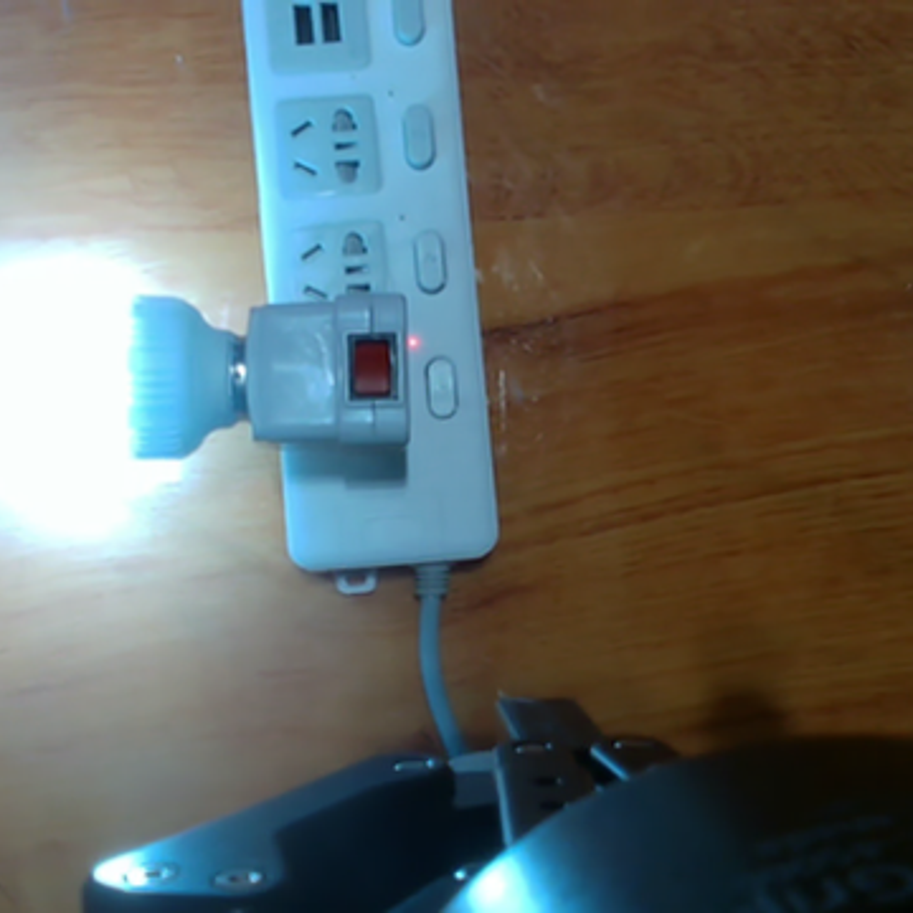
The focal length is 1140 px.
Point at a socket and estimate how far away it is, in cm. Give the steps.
Pixel: (323, 125)
Endpoints: (279, 149), (375, 144)
Span in pixels = sqrt((375 - 279)^2 + (149 - 144)^2) = 96 px
Physical span ≈ 3.2 cm
Depth = focal length * physical span / span in pixels = 1140 * 3.2 / 96 = 38.0 cm
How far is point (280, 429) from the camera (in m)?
0.321
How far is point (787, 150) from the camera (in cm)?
41.4
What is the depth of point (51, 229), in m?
0.414
